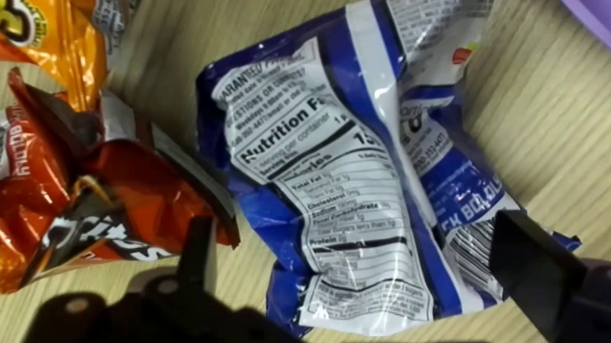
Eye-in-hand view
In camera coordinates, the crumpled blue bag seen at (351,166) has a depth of 7 in.
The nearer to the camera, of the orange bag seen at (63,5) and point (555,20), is the orange bag seen at (63,5).
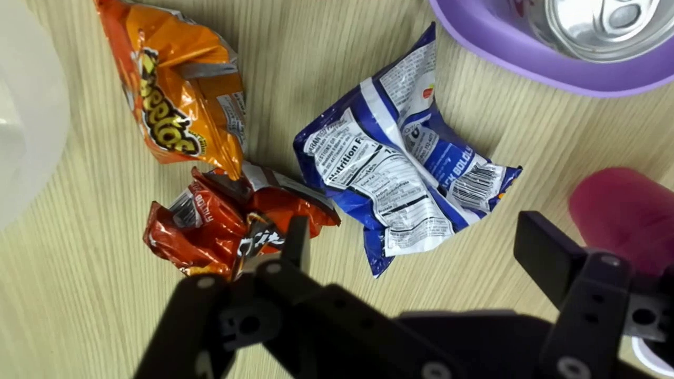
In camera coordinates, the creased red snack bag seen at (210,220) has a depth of 11 in.
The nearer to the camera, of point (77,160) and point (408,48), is point (408,48).
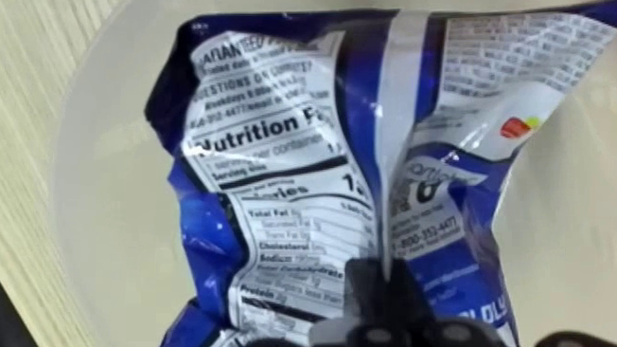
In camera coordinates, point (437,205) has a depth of 7 in.
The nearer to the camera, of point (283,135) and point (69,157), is point (283,135).
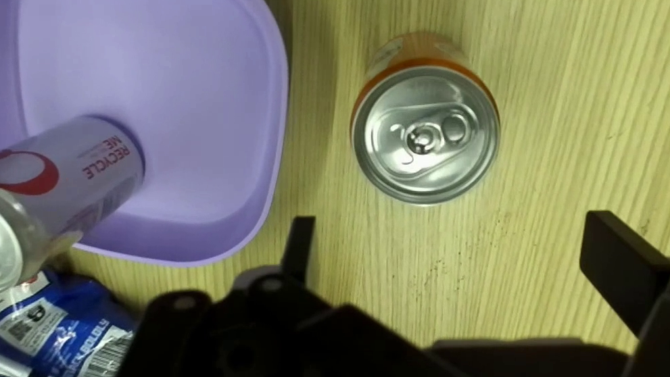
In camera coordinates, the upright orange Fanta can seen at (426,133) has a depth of 7 in.
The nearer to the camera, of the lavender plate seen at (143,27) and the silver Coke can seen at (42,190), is the silver Coke can.
